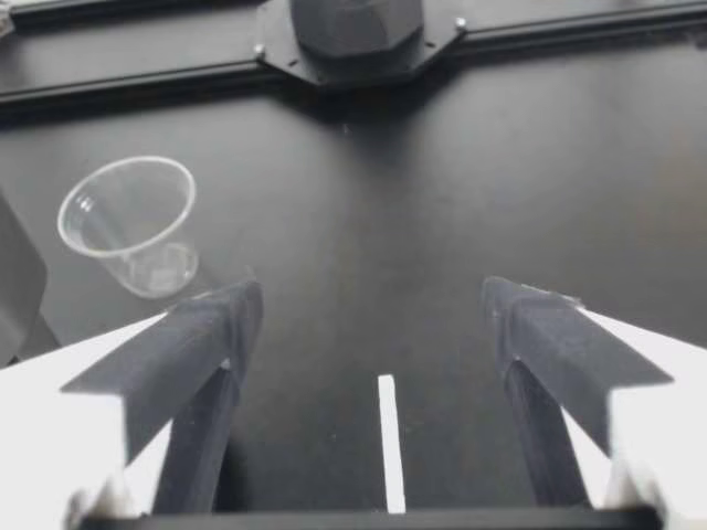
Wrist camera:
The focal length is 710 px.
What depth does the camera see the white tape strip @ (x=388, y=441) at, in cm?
41.3cm
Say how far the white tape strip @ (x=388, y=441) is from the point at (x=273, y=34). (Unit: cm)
41.4cm
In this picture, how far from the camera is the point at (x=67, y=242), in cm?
45.1cm
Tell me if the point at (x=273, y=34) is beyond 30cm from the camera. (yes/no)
yes
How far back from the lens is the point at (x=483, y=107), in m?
0.603m
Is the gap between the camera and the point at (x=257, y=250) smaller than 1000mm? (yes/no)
yes
